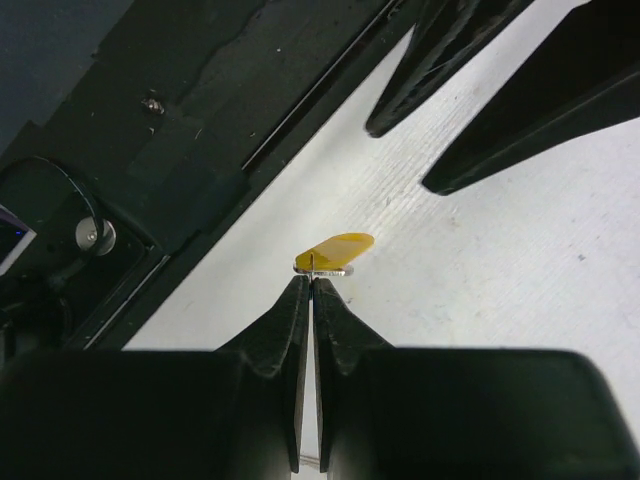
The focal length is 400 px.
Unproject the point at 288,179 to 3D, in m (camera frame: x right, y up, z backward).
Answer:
(-0.022, 0.045, -0.299)

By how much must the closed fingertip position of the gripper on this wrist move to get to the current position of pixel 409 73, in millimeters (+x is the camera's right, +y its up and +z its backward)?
(29, 65, 39)

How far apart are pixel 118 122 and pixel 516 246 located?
1.049ft

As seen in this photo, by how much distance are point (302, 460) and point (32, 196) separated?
29.9 cm

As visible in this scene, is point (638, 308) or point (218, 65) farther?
point (638, 308)

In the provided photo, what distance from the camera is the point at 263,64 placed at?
28.8cm

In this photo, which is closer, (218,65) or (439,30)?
(439,30)

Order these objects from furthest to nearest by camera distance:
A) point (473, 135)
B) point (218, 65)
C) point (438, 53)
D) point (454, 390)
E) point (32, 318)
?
point (218, 65) → point (32, 318) → point (473, 135) → point (438, 53) → point (454, 390)

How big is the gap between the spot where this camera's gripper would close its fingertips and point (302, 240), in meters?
0.157

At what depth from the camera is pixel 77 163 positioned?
292 mm

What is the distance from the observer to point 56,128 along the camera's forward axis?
0.946ft

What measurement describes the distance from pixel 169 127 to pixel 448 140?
0.210 meters

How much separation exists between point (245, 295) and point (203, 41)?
19.2 centimetres

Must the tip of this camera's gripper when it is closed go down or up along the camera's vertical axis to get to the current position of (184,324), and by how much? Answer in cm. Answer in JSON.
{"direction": "down", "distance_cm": 4.9}

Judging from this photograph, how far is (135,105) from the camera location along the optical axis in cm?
28.8

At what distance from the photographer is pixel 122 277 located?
0.966 ft

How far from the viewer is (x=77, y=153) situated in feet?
0.954

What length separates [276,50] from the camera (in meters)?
0.287

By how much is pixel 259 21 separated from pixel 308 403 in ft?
0.976

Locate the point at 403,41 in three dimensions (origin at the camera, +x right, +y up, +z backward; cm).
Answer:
(6.3, 14.6, -28.9)

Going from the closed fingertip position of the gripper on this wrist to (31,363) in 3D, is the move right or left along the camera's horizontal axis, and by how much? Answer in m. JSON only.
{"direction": "left", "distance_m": 0.021}

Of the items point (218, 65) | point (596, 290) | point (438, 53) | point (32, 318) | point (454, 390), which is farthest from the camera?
point (596, 290)

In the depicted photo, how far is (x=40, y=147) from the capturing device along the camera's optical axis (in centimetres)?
29.0

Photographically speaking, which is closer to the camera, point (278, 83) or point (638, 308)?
point (278, 83)

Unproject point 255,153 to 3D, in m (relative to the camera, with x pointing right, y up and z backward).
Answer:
(-0.047, 0.064, -0.298)

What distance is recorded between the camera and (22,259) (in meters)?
0.292

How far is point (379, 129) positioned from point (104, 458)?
0.361 feet
